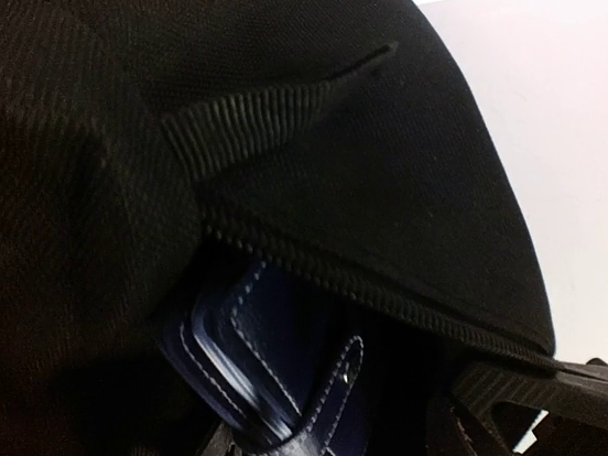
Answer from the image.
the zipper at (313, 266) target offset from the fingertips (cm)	0.4 left, 5.6 up, 1.5 back
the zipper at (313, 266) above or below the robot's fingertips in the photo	above
